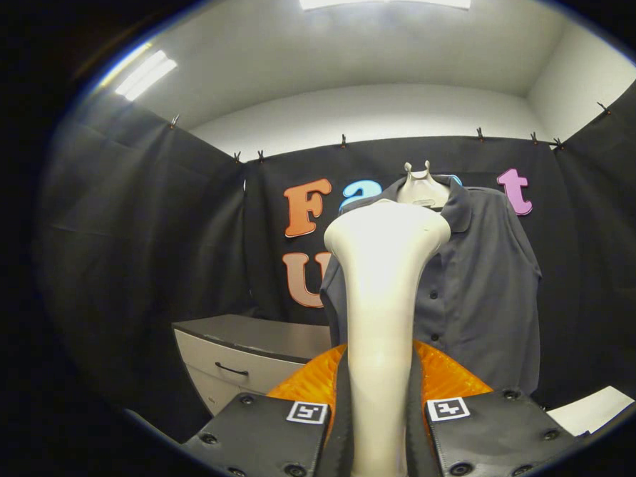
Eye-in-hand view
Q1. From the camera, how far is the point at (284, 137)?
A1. 78.7 inches

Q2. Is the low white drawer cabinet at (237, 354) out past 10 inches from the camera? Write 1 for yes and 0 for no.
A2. 1

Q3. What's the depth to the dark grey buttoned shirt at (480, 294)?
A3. 13.4 inches

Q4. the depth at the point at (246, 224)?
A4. 53.6 inches

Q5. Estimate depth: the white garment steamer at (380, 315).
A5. 4.3 inches

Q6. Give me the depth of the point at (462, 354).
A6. 12.6 inches

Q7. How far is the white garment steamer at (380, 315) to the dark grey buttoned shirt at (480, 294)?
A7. 13.9 inches

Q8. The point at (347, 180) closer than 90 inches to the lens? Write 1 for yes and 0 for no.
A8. 1

